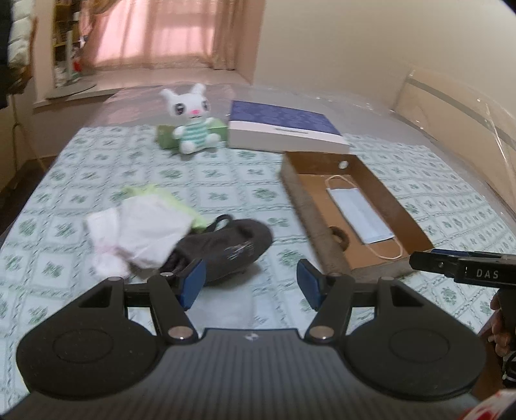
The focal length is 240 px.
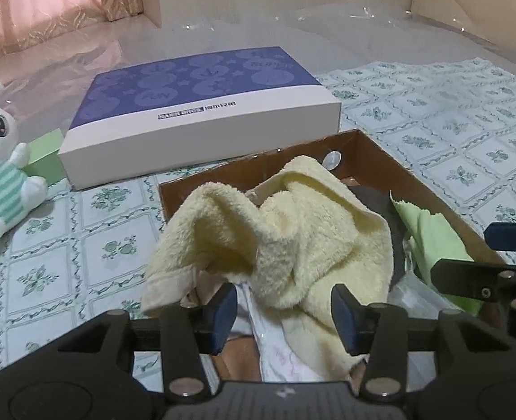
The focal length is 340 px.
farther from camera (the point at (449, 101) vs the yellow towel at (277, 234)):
point at (449, 101)
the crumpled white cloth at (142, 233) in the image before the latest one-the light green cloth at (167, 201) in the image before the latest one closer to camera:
crumpled white cloth
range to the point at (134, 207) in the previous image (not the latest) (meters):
0.32
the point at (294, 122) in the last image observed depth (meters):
0.40
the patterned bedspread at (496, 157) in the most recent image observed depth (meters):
0.40
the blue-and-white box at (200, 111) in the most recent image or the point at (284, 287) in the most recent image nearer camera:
point at (284, 287) in the most recent image
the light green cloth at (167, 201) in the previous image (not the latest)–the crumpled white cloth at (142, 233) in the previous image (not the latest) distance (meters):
0.08
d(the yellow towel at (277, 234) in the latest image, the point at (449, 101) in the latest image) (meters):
0.52
